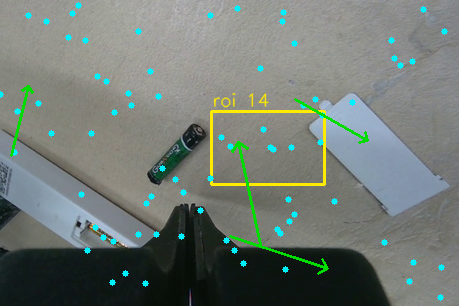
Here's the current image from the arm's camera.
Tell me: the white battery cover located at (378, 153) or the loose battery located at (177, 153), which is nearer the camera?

The white battery cover

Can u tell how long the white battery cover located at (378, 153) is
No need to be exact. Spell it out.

Sixty-five millimetres

